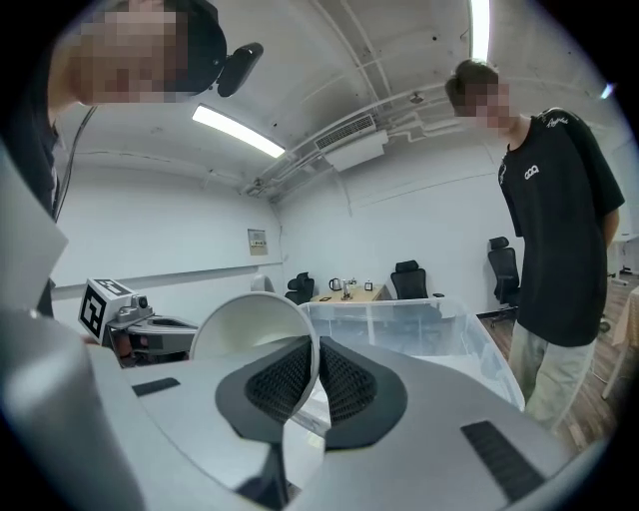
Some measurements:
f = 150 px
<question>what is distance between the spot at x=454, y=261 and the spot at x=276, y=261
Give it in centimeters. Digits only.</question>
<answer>333.3</answer>
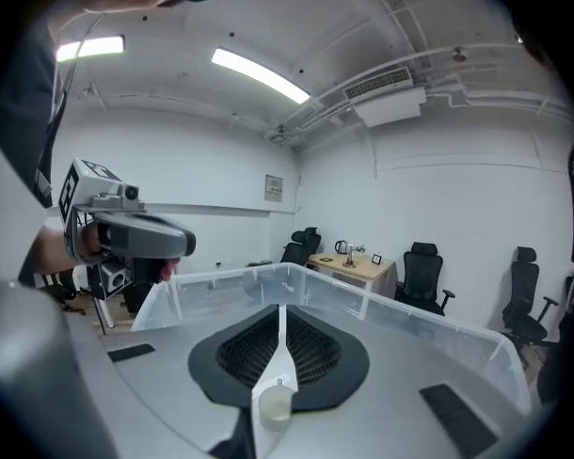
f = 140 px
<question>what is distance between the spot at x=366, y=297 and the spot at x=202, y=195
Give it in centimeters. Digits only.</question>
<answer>245.8</answer>
